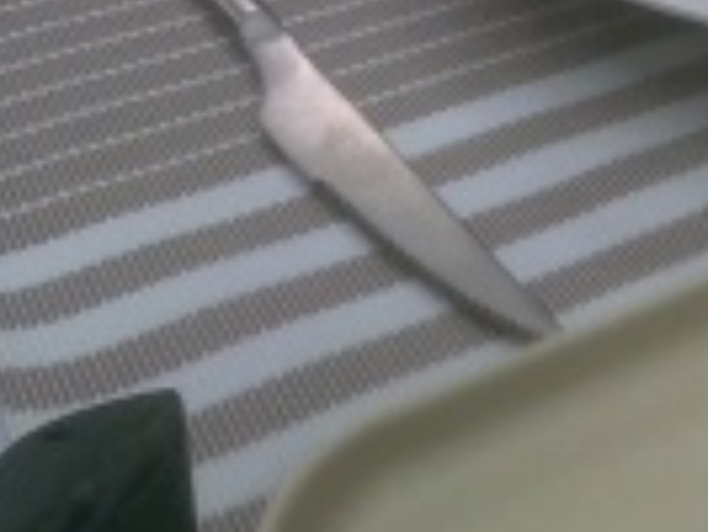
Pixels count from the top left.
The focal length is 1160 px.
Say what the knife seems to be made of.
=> Shiny metal, likely steel
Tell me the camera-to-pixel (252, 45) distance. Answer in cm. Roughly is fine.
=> The depth is 28 cm.
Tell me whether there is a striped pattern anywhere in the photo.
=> Yes, there is
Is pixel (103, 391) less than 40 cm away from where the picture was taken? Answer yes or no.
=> Yes.
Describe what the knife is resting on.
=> The knife is lying on a grey-brown and pale striped woven mat.
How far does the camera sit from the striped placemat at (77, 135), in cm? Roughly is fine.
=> That's 27 cm.
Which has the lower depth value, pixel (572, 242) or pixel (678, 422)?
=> Pixel (678, 422) is closest.
